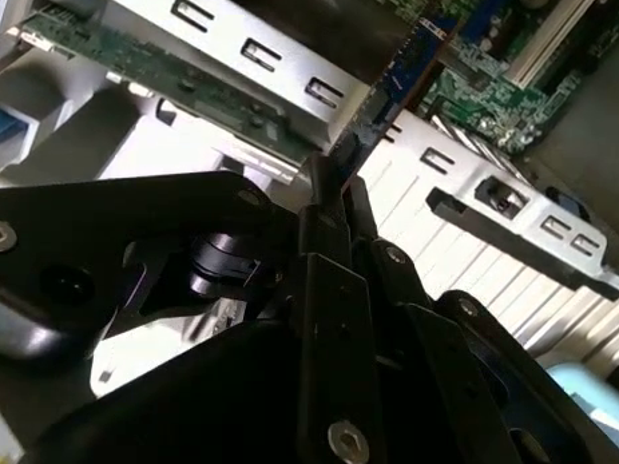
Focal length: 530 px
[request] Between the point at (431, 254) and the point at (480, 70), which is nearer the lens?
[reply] point at (480, 70)
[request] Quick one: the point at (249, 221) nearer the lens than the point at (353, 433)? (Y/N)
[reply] N.
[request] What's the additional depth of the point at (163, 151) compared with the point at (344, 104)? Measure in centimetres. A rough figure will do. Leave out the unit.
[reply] 18
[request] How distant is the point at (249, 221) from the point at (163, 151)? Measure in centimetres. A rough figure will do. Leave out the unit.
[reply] 25
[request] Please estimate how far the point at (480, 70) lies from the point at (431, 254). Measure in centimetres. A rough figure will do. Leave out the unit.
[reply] 14
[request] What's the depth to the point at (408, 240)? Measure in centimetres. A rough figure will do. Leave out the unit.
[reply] 39
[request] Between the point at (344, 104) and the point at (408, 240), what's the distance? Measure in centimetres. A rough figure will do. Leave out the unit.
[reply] 24
